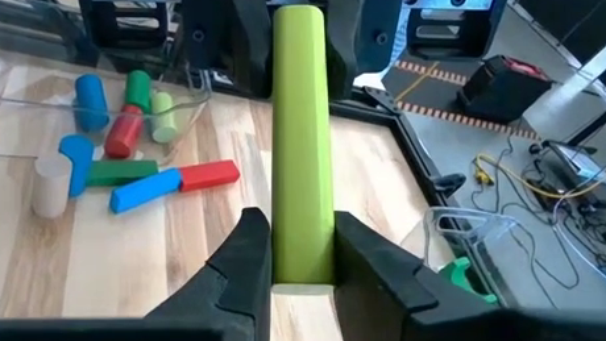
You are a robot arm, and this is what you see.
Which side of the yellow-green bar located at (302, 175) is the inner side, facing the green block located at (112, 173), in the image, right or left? left
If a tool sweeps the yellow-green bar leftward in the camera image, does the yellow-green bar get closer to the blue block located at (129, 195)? yes
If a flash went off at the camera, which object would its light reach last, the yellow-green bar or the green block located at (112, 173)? the green block
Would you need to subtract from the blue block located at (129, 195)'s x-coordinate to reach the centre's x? no
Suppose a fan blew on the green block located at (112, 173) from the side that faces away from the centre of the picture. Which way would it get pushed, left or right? right
